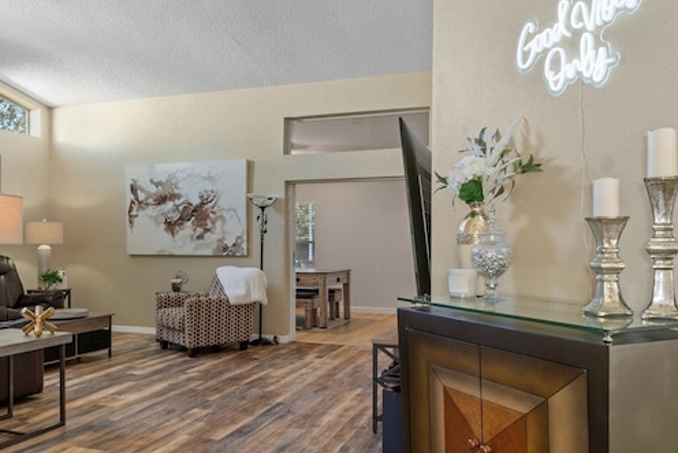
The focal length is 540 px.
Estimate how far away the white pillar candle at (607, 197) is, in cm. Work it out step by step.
Edge pixels: (605, 177), (605, 217)
Actual size ≈ 10.7 cm
Size in the image = 217 − 177 = 40 px
Depth = focal length × actual size / size in the image = 540 × 10.7 / 40 = 144.4 cm
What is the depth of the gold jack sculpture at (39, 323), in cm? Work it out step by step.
Edge pixels: (22, 329), (57, 329)
Actual size ≈ 20.5 cm
Size in the image = 57 − 22 = 35 px
Depth = focal length × actual size / size in the image = 540 × 20.5 / 35 = 316.3 cm
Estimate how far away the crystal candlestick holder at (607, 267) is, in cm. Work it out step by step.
Edge pixels: (604, 217), (608, 318)
Actual size ≈ 26.8 cm
Size in the image = √((608 − 604)² + (318 − 217)²) = 101 px
Depth = focal length × actual size / size in the image = 540 × 26.8 / 101 = 143.3 cm
